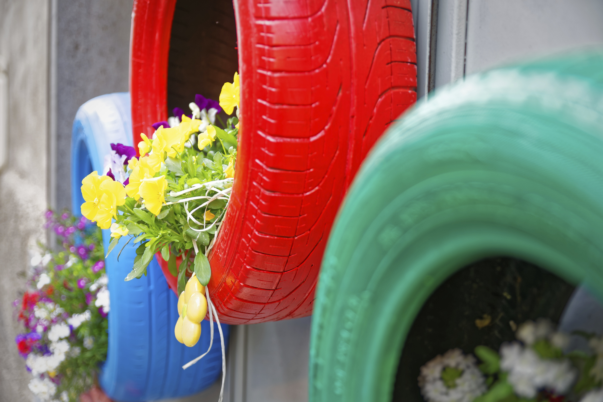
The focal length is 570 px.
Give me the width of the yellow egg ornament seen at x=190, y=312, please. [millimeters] approx. 30 mm
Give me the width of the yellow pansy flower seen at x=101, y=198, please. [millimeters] approx. 47 mm
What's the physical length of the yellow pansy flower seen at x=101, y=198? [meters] approx. 0.07 m
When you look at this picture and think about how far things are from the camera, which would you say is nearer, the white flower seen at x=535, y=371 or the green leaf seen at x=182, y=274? the white flower
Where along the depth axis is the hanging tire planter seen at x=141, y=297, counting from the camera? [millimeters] approx. 933 mm
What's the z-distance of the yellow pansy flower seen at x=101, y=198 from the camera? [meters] approx. 0.65 m
